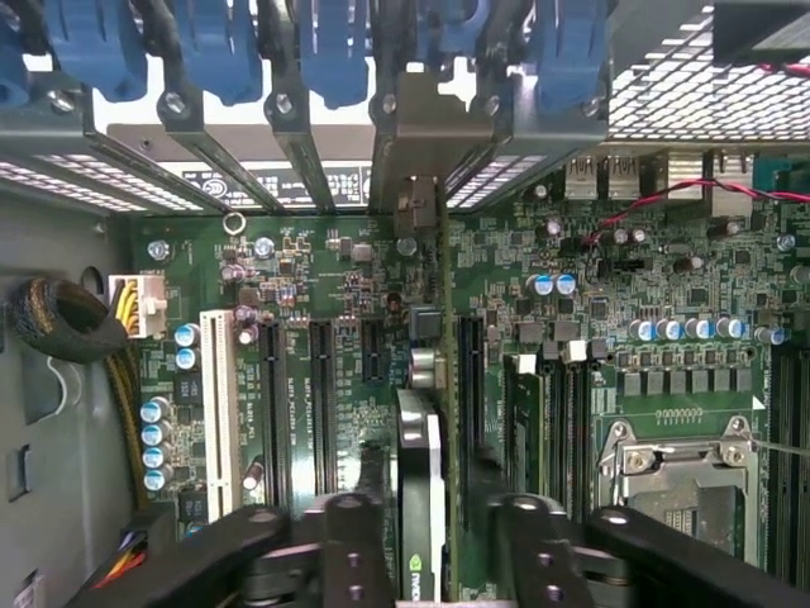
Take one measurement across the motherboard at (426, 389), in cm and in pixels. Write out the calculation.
Real size ≈ 27.5 cm
Opposite edges: (143, 419), (781, 353)
Size in the image = √((781 - 143)² + (419 - 353)²) = 641 px
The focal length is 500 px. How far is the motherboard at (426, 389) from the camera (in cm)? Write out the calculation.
Distance from the camera = focal length · real size / size in the image = 500 · 27.5 / 641 = 21.5 cm
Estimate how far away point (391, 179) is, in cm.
14.2
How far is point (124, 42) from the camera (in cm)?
8.2
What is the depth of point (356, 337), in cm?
20.7
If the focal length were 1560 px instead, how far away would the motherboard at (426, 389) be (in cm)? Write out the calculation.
Distance from the camera = focal length · real size / size in the image = 1560 · 27.5 / 641 = 66.9 cm
